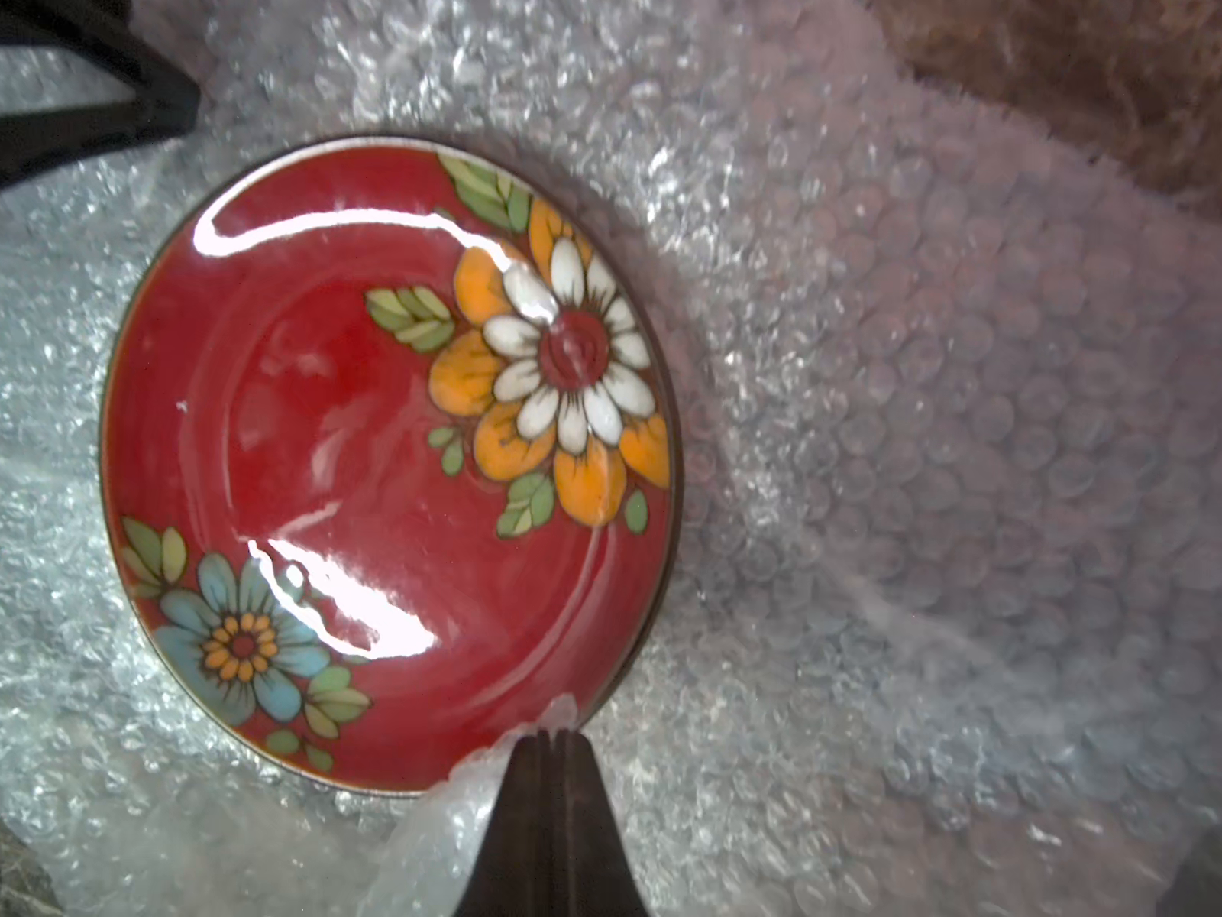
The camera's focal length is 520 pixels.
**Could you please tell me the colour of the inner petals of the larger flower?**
White

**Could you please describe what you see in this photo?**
A glossy, round floral dish rests on a sheet of clear bubble wrap, with bright reflections on its surface. Dark gripper parts reach in from the left and bottom edges, and a brown, marbled-looking surface shows in the upper right corner.

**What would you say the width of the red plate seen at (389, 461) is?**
About 161 mm across.

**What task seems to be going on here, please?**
Wrapping or unwrapping a plate with bubble wrap

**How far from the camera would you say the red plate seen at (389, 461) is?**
It's 147 mm away.

